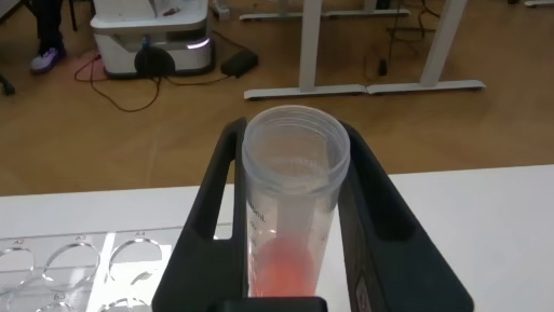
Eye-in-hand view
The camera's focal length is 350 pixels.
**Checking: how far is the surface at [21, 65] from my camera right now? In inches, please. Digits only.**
75.0

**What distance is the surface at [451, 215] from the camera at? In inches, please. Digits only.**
12.0

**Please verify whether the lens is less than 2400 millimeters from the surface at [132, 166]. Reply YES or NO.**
YES

